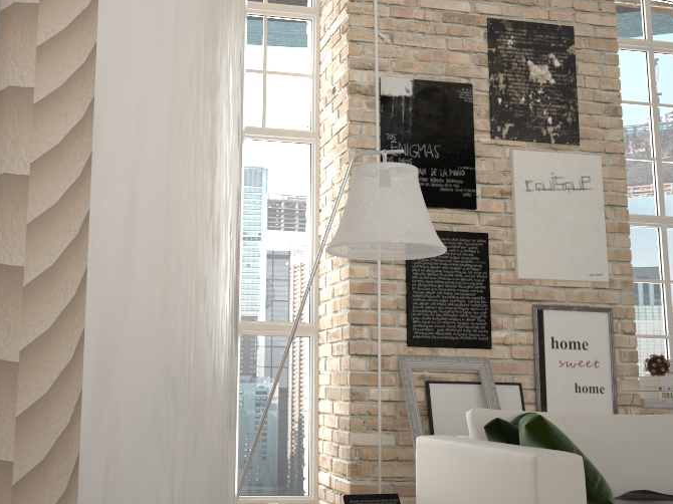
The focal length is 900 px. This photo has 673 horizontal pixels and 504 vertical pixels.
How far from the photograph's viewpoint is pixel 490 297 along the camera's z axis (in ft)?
17.6

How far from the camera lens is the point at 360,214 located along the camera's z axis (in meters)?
3.30

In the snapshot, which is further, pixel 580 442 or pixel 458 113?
pixel 458 113

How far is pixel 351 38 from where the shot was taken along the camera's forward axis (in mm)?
5368

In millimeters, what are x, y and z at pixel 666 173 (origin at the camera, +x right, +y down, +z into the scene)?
(2343, -571, 6667)

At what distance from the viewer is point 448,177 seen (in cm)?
539

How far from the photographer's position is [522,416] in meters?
3.88

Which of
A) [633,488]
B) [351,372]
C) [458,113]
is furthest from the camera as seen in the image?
[458,113]

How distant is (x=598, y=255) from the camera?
558 centimetres

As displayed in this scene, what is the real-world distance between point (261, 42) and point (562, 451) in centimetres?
372

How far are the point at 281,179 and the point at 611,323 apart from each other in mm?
2194

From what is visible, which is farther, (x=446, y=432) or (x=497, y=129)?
(x=497, y=129)

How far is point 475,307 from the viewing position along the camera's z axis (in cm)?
531

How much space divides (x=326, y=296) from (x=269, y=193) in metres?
0.79

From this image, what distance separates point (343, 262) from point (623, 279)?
67.9 inches

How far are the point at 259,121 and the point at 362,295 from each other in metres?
1.46

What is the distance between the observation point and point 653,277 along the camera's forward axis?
21.3 ft

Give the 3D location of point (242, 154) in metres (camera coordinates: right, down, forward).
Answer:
(-0.02, -0.02, 0.21)

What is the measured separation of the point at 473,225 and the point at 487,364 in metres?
0.82

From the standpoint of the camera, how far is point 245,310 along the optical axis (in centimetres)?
566

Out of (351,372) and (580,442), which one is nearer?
(580,442)

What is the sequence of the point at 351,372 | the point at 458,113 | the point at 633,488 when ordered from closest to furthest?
the point at 633,488, the point at 351,372, the point at 458,113

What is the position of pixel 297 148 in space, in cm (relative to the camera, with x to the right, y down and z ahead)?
(-26, -69, 591)
